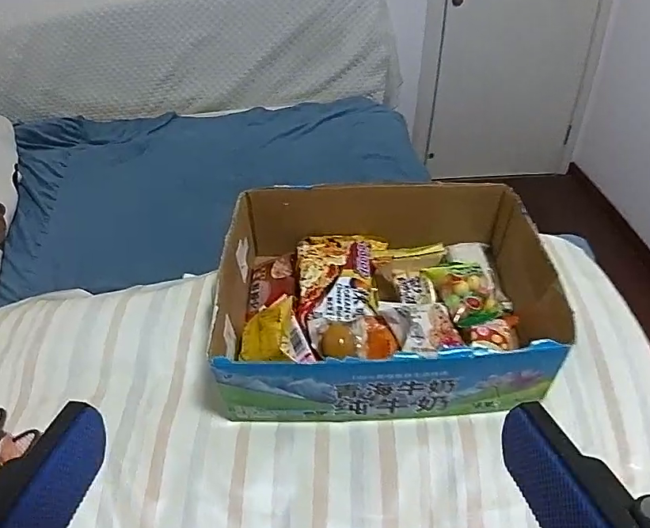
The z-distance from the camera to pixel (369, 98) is 171cm.
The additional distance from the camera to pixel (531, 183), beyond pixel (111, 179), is 83cm.
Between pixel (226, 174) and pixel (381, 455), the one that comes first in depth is pixel (381, 455).
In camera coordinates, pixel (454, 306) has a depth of 50cm.
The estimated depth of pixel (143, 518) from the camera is 38cm.
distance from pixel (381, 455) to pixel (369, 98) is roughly 150cm
